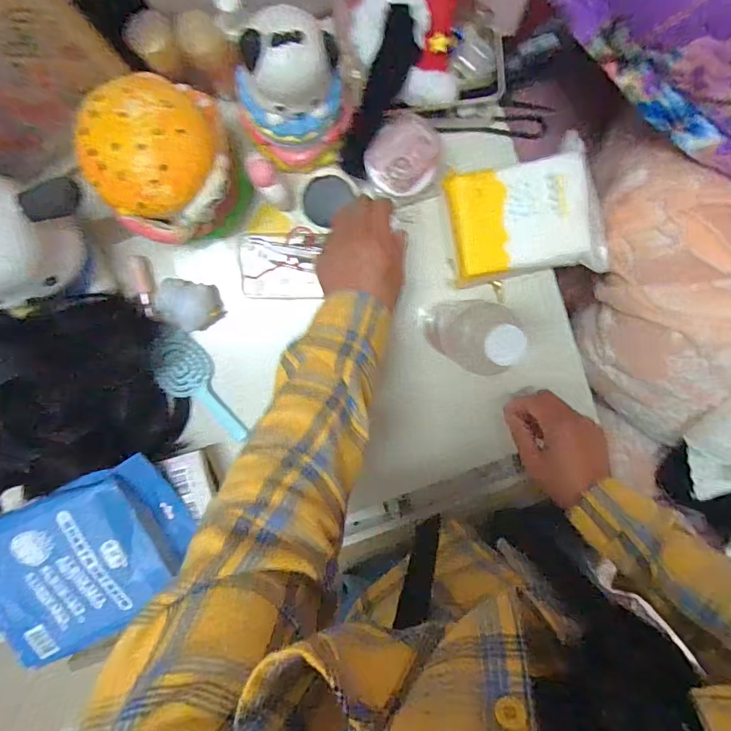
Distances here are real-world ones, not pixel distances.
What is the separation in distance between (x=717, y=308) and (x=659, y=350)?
0.214 feet

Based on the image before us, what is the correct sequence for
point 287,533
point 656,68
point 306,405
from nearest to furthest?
point 287,533 < point 306,405 < point 656,68

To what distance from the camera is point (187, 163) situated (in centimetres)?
40.6

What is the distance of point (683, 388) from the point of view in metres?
0.52

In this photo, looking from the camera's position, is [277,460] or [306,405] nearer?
[277,460]

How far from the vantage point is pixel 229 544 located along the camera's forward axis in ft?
0.95

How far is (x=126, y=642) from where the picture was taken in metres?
0.25

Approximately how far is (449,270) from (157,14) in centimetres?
37.4

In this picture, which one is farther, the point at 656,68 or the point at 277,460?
the point at 656,68

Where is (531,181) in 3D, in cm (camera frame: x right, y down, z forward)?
(17.3, -19.2, 49.3)

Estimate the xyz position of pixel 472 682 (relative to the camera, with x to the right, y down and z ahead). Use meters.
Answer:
(0.046, 0.137, 0.204)

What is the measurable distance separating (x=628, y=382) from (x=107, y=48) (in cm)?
63.2

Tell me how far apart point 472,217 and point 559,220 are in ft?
0.31

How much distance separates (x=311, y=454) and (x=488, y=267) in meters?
0.29

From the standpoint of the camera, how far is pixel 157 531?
512 millimetres

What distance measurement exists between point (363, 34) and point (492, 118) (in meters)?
0.17

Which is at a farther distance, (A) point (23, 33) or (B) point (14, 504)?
(B) point (14, 504)

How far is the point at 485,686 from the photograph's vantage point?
203mm

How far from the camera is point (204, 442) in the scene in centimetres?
58.0

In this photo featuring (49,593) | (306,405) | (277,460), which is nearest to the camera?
(277,460)

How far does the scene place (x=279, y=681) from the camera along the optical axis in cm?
22.3

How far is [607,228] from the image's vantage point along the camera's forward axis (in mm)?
527

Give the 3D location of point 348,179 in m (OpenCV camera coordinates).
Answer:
(-0.019, -0.206, 0.525)
